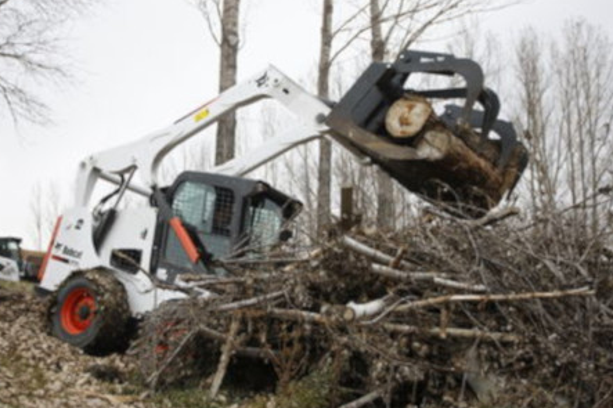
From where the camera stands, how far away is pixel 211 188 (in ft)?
25.1

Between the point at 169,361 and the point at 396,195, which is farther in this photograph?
the point at 396,195

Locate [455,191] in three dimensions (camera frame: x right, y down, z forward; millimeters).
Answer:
(1510, -125, 6522)

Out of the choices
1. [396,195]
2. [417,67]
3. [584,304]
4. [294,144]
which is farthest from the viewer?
[396,195]

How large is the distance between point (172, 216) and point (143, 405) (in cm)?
240

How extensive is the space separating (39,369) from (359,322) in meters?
3.58

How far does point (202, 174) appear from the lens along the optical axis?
25.5 feet

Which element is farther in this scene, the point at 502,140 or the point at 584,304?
the point at 502,140

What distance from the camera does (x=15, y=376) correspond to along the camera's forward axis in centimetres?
626

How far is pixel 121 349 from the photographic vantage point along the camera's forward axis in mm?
7831

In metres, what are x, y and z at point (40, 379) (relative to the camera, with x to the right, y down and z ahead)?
(-2.68, 1.77, 6.32)

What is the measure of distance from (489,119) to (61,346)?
5579 millimetres

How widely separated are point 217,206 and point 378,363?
120 inches

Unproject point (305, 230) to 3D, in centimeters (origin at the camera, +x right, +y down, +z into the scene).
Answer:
(-2, 27, 659)

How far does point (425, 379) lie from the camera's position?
5.80 m

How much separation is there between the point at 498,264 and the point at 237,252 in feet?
9.37

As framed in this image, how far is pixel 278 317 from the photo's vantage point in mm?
6180

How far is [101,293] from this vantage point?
7417 millimetres

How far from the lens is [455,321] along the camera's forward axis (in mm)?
5723

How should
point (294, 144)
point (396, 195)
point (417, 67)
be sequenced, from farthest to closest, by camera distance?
point (396, 195)
point (294, 144)
point (417, 67)

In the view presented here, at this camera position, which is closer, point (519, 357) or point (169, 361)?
point (519, 357)

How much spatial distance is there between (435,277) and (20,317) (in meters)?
6.43

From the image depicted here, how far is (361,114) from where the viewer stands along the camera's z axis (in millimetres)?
6615
